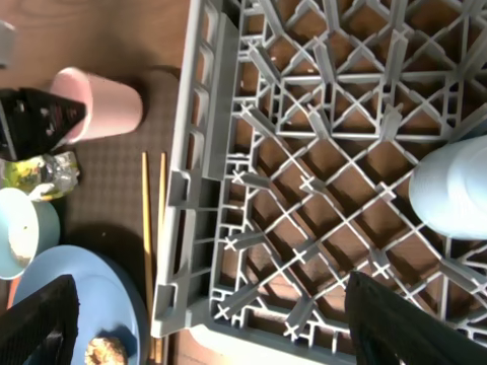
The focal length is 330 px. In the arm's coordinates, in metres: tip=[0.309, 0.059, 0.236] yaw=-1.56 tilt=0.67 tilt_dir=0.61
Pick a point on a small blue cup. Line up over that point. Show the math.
Small blue cup: pixel (482, 188)
Going straight down, the gripper lands at: (318, 245)
Offset right in the image ≈ 0.101 m
Offset up in the image ≈ 0.041 m
Image right, in the arm's axes = (cos(yaw), sin(yaw)) = (cos(-1.56), sin(-1.56)) = (0.011, -1.000)
Image up, in the arm's axes = (-sin(yaw), cos(yaw)) = (1.000, 0.011)
Move = offset right × image right + offset up × image up = 0.101 × (0.011, -1.000) + 0.041 × (1.000, 0.011) = (0.042, -0.101) m
Target = tip + move = (0.309, 0.059) + (0.042, -0.101) = (0.351, -0.042) m
Length of the move = √(0.042² + (-0.101)²) = 0.109 m
Lined up before the move (within 0.02 m)? 0.109 ≥ 0.02, so no
